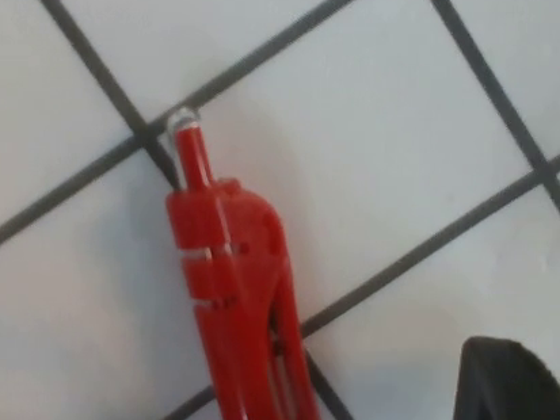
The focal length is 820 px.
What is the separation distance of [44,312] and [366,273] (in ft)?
0.167

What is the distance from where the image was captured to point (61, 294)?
0.413ft

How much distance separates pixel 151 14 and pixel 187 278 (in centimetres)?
3.9

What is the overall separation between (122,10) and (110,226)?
1.27 inches

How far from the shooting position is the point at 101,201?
4.89 inches

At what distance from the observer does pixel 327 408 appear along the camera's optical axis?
5.24 inches

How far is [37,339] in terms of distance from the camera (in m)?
0.126

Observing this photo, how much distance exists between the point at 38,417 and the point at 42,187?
0.121 ft

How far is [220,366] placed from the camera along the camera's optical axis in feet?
0.395

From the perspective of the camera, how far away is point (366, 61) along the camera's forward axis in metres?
0.125

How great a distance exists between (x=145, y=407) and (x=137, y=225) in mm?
30

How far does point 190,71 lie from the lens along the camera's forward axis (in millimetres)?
123

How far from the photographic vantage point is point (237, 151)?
0.125 meters

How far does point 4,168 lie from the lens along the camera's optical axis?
122 mm

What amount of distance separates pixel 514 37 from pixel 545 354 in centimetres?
5.1

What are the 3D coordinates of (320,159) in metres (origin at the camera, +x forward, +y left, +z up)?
(0.127, -0.006, 0.008)

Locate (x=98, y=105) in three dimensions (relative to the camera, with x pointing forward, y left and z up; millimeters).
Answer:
(122, 27, 16)

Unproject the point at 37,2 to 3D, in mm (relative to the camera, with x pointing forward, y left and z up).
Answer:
(119, 35, 30)
